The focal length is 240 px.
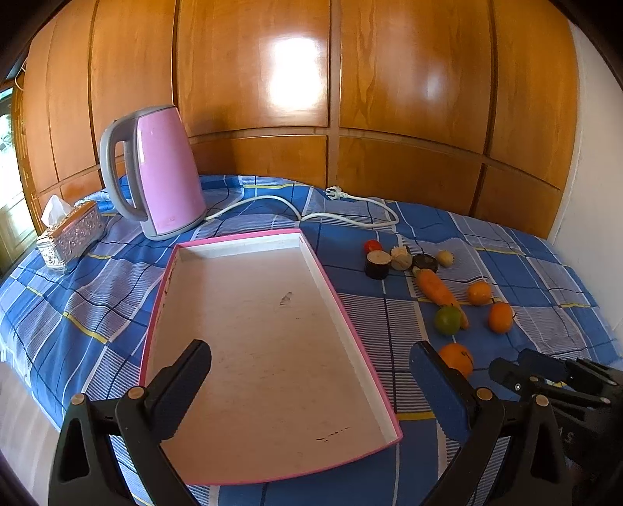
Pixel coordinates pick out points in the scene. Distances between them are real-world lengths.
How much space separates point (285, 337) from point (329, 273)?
0.119 meters

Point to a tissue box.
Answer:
[72,234]

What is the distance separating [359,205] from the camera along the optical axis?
1.521ft

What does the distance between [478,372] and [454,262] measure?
0.204 m

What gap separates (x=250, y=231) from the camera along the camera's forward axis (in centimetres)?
37.3

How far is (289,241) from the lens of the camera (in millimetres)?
341

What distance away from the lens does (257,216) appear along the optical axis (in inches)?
15.78

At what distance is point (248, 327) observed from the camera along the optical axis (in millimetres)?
234

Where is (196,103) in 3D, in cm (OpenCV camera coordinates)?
(-26.7, -39.7, 41.5)

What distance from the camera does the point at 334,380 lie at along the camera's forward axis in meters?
0.191

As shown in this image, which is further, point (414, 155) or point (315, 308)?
point (414, 155)

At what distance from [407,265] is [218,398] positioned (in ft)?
0.937

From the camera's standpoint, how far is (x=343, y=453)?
0.138 m

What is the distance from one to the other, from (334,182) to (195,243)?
348mm

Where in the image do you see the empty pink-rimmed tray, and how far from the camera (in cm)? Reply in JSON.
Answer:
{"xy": [343, 311], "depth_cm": 22.0}

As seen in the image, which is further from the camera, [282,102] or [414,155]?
[414,155]

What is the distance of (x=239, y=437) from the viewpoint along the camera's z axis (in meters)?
0.145

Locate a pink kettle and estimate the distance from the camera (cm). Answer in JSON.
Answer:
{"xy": [164, 171], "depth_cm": 31.8}

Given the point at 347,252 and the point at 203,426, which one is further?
the point at 347,252

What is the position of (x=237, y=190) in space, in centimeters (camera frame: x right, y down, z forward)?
(-16.8, -19.1, 52.4)
